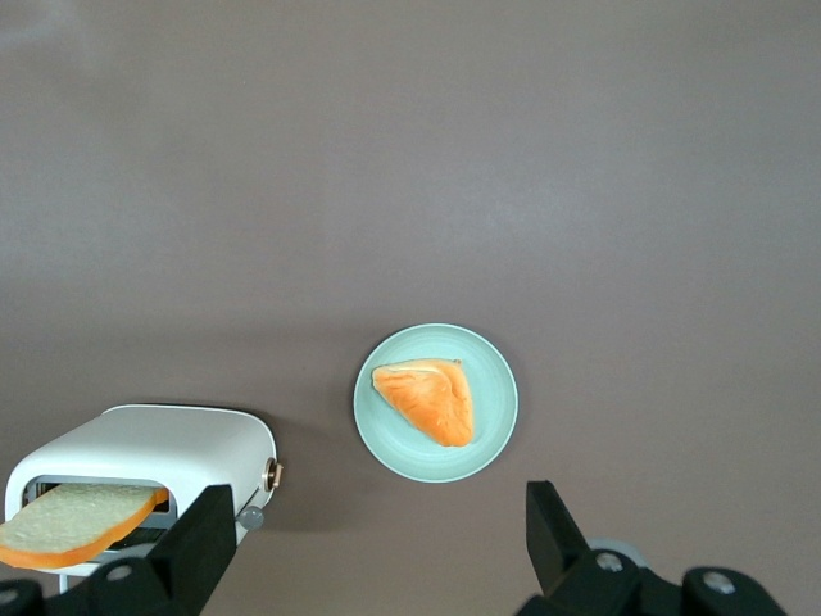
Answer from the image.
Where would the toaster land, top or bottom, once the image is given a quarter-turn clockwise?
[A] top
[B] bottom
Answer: [A] top
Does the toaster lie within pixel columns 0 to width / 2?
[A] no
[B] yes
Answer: [B] yes
